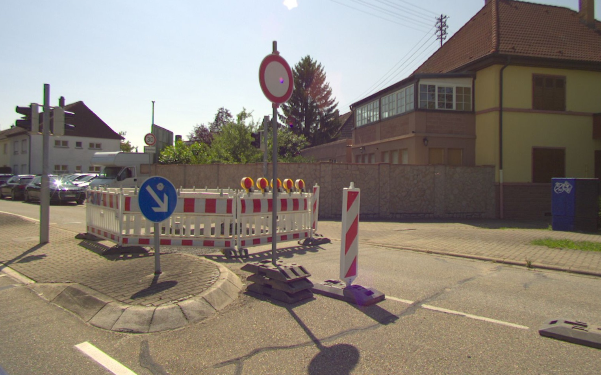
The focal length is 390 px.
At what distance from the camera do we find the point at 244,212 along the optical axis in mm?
7347

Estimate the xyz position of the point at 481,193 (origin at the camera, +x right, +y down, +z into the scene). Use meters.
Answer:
(7.48, 0.21, 16.34)

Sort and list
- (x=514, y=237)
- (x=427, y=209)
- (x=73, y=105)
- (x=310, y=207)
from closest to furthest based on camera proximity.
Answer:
(x=310, y=207)
(x=514, y=237)
(x=427, y=209)
(x=73, y=105)

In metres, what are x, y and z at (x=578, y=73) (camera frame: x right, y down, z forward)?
(12.36, -4.92, 17.34)

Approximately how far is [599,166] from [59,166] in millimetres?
50805

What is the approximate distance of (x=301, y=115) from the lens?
151 ft

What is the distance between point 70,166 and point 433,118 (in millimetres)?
45131

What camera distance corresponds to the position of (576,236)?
10328 mm

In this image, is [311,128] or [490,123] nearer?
[490,123]

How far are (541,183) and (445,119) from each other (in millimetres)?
4831

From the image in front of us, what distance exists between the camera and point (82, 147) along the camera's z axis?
158 ft

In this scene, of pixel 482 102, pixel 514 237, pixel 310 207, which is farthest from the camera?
pixel 482 102

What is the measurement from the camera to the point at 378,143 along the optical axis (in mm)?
20347

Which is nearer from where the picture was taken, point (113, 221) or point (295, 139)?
point (113, 221)

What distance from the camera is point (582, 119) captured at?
17480mm

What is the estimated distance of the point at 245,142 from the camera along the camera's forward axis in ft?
76.0

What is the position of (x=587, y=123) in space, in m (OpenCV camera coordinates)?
(12.78, -2.77, 17.50)

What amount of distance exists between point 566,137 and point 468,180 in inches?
206

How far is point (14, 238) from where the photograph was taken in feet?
29.2

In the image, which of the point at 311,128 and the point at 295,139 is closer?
the point at 295,139

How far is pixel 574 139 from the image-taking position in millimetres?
17395

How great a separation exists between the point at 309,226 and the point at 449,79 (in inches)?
478

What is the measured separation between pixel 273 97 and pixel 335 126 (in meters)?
41.8
